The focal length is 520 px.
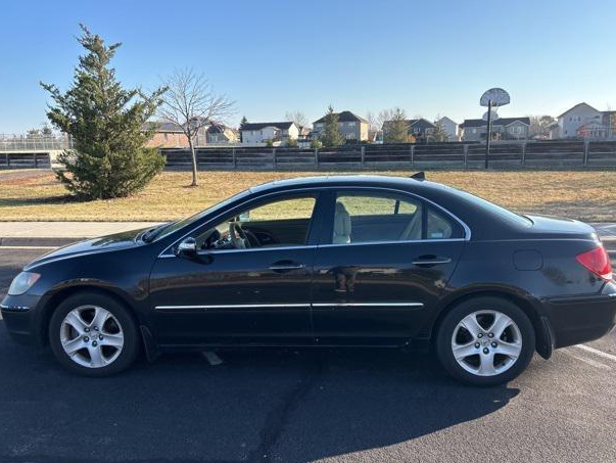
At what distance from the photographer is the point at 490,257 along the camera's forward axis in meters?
3.73

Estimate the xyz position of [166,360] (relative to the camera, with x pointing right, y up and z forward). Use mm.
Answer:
(-1202, -1089, 4411)

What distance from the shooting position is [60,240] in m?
9.84

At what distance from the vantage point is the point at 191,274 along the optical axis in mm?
3882

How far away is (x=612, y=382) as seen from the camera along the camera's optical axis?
152 inches

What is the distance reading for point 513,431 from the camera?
3223mm

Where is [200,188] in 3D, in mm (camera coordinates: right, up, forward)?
(-4485, 1794, 21770)

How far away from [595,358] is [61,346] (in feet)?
14.1

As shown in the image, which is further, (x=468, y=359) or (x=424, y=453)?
(x=468, y=359)

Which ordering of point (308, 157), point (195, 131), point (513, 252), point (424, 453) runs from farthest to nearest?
point (308, 157), point (195, 131), point (513, 252), point (424, 453)

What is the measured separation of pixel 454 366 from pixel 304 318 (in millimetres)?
1141

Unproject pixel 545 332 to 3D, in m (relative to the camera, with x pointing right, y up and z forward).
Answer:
(1.71, -0.73, 3.78)

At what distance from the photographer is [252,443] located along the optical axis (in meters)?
3.14

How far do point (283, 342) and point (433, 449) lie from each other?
135 centimetres

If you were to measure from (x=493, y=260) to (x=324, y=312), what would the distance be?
1271 millimetres

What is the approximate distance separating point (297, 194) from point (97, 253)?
163cm

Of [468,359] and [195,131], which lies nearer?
[468,359]

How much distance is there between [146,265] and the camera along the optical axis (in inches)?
154

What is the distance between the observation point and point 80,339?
406cm

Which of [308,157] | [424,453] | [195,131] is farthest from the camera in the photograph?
[308,157]

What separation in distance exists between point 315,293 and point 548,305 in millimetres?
1662

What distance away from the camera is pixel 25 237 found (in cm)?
1010
